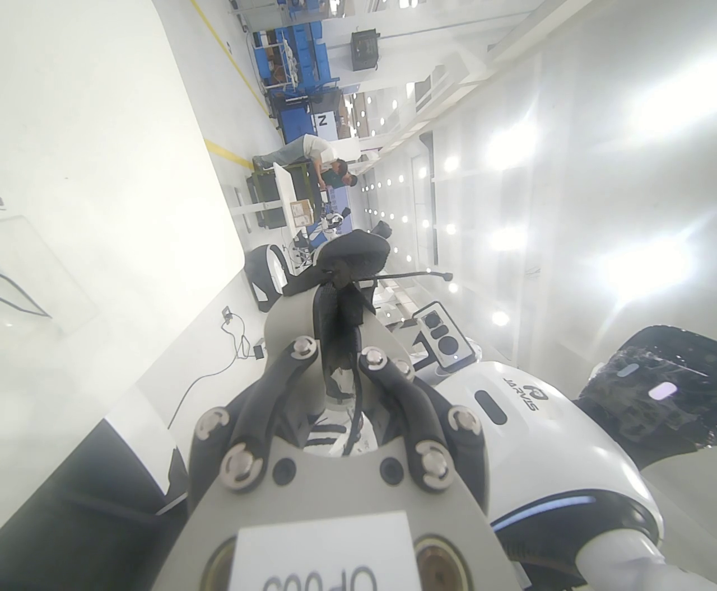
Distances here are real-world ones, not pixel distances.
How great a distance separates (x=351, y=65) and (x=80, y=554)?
665.4 centimetres

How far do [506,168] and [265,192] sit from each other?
14.586ft

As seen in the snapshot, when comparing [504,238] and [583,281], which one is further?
[504,238]

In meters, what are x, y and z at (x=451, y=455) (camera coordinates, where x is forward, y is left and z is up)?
(0.068, -0.029, -0.044)

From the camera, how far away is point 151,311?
35.6cm

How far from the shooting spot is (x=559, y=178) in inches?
156.36

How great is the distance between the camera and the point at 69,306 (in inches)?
9.87

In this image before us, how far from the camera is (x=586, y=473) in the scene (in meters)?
0.328

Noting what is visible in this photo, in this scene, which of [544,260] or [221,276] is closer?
[221,276]

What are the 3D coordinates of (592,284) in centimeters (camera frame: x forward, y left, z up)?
(379.3, -375.3, 14.3)

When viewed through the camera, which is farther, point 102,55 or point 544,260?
point 544,260

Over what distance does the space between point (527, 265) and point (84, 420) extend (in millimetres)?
5675

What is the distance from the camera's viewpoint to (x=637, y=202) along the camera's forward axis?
127.66 inches

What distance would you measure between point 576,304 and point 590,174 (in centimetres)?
194.5

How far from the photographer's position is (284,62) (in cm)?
474.2

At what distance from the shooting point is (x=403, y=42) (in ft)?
15.138

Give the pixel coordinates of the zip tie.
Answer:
(401, 276)

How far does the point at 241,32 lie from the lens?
4270 millimetres
